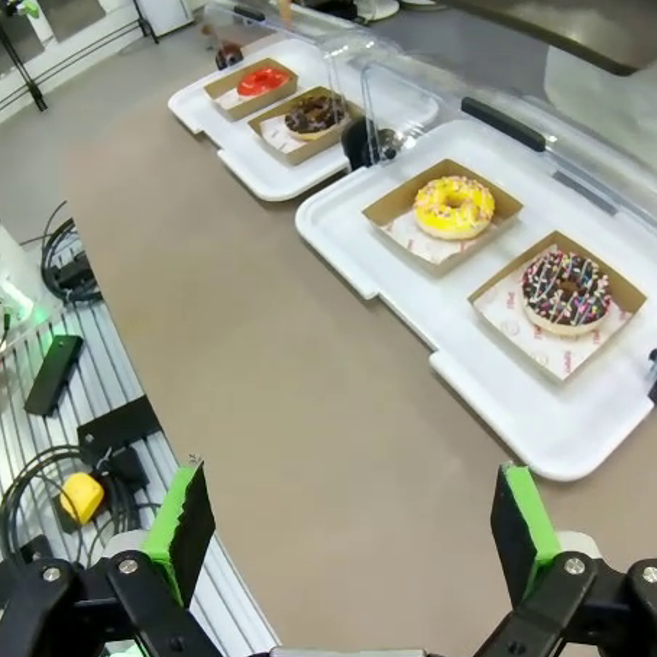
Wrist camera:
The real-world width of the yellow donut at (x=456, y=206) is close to 9.2 cm.
